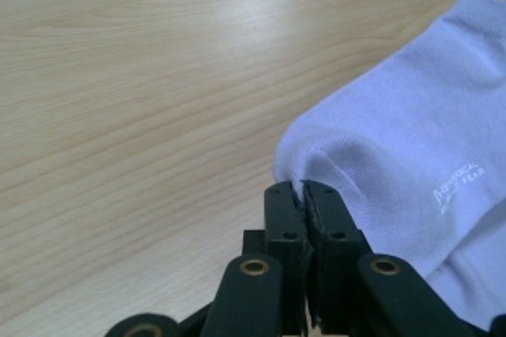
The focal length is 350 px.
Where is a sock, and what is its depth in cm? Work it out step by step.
Position in the image: (474, 110)
Edge pixels: (390, 57), (503, 197)
Span in pixels = √((503 - 390)² + (197 - 57)²) = 180 px
Real span ≈ 7.9 cm
Distance from the camera = focal length × real span / span in pixels = 350 × 7.9 / 180 = 15.4 cm
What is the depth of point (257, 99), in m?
0.225
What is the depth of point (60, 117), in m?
0.203
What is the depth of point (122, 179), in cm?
18.9
